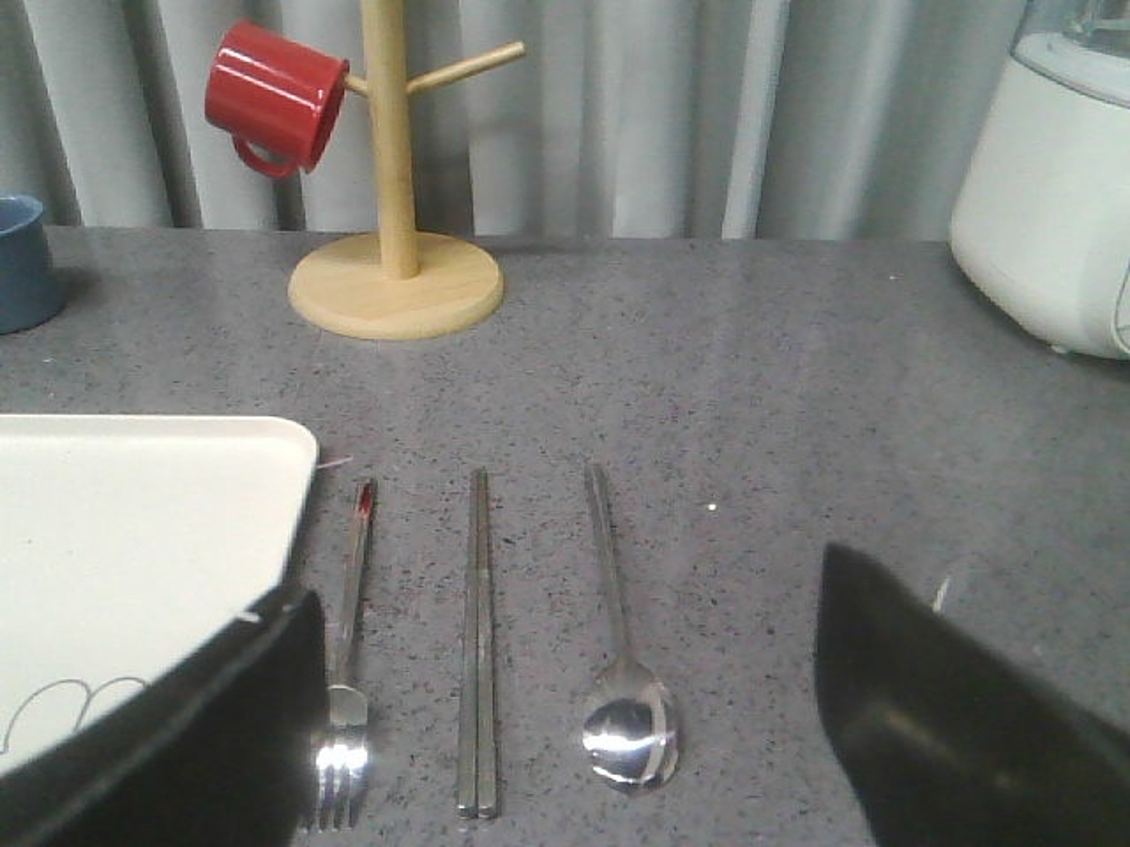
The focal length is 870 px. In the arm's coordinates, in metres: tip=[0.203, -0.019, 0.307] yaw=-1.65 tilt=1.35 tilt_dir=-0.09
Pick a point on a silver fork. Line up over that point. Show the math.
Silver fork: pixel (343, 745)
Going straight down, the gripper lands: below the picture
Gap right in the picture ≈ -0.086 m
Gap up in the picture ≈ 0.121 m
Picture right, in the arm's axes = (cos(yaw), sin(yaw)) = (cos(-1.65), sin(-1.65)) = (-0.079, -0.997)
Picture up, in the arm's axes = (-sin(yaw), cos(yaw)) = (0.997, -0.079)
Move = gap right × picture right + gap up × picture up = -0.086 × (-0.079, -0.997) + 0.121 × (0.997, -0.079) = (0.127, 0.076) m
Goal = tip + move = (0.203, -0.019) + (0.127, 0.076) = (0.330, 0.057) m
Distance to move = √(0.127² + 0.076²) = 0.148 m
Lined up already (within 0.02 m)? 0.148 ≥ 0.02, so no
